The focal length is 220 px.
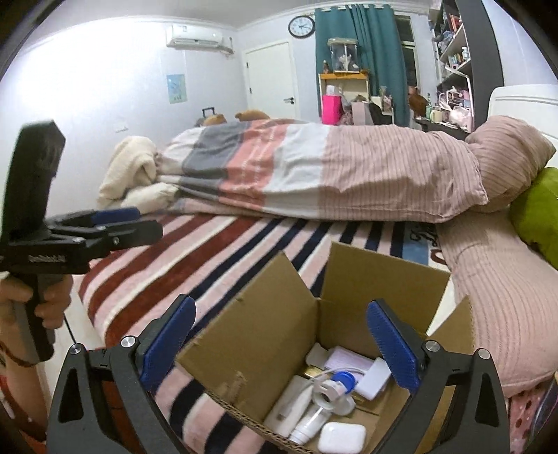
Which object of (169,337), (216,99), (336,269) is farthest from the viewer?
(216,99)

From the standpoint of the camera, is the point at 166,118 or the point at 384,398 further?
the point at 166,118

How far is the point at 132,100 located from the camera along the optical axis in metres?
1.562

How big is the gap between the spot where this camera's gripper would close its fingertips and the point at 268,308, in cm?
6.8

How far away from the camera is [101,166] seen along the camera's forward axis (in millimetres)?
1537

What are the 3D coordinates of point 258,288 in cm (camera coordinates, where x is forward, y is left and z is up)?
(18.7, 1.8, -4.4)

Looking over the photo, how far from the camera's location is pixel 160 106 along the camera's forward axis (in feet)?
6.236

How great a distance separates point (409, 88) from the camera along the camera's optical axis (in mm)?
1813

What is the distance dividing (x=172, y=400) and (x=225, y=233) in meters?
0.440

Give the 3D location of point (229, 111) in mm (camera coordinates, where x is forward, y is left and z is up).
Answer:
(2795, 743, 1914)

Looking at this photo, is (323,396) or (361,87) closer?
(323,396)

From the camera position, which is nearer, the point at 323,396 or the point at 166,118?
the point at 323,396

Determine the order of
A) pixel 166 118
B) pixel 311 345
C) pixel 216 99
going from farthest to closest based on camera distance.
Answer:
pixel 216 99, pixel 166 118, pixel 311 345

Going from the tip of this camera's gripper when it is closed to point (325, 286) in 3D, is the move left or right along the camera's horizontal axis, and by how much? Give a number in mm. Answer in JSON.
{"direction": "right", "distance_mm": 50}

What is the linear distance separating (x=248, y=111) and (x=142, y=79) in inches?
80.20

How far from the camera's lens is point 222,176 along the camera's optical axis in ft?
2.150

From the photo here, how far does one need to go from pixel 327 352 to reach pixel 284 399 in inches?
3.56

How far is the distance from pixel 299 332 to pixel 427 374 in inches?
7.25

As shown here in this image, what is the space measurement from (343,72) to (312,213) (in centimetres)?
247.2

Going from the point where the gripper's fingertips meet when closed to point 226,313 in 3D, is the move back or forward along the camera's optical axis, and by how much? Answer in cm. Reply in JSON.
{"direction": "forward", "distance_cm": 2.9}

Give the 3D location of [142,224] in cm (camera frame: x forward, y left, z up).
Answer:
(14.0, 10.3, 1.0)

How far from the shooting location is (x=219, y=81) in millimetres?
2451

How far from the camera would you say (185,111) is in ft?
7.245

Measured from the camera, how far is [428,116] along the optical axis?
112.1 centimetres

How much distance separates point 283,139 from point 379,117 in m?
1.578

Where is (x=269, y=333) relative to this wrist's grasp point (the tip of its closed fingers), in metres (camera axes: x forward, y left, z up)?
(0.056, 0.009, -0.051)

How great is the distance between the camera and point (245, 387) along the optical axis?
0.157 meters
